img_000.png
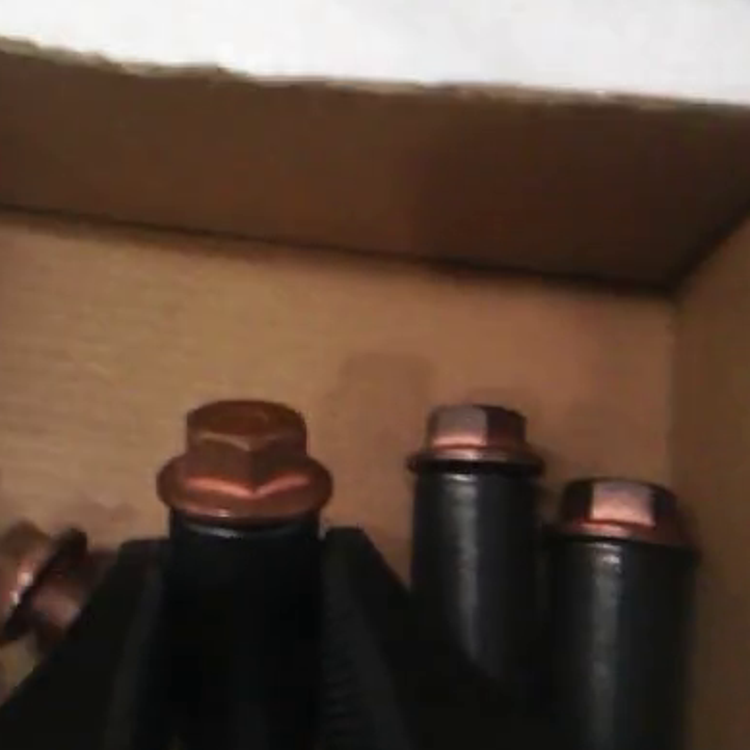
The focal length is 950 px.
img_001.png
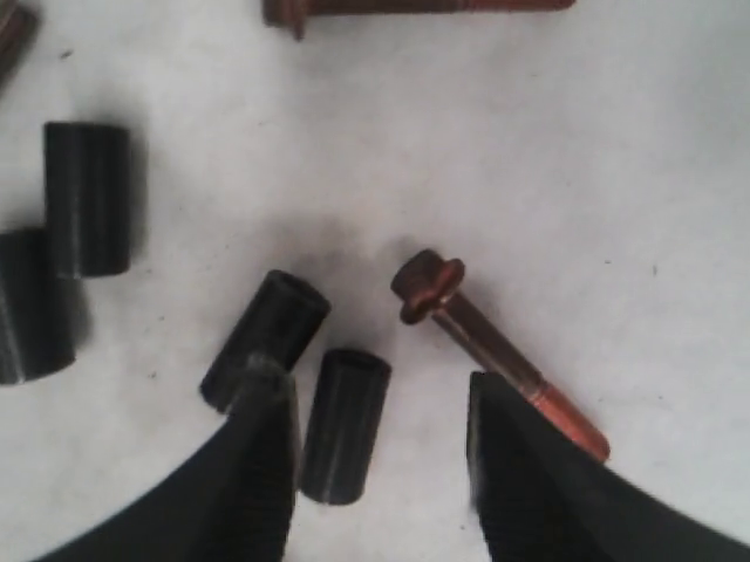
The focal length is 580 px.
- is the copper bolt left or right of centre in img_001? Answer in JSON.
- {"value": "right"}
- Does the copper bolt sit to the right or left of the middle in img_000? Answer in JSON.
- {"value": "left"}
